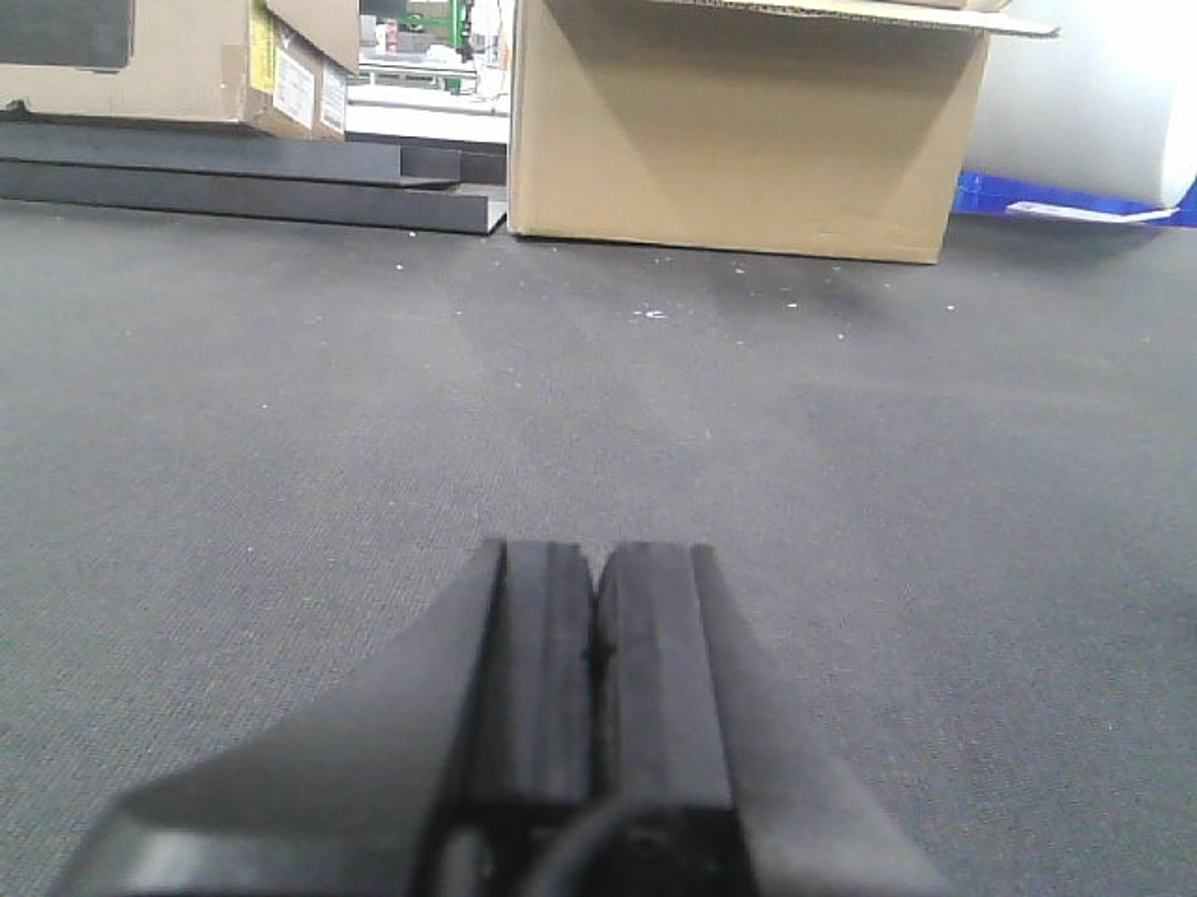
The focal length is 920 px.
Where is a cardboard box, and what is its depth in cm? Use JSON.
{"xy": [767, 126], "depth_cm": 90.0}
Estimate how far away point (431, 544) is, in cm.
39.1
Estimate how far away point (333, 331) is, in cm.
64.1
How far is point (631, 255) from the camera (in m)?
0.907
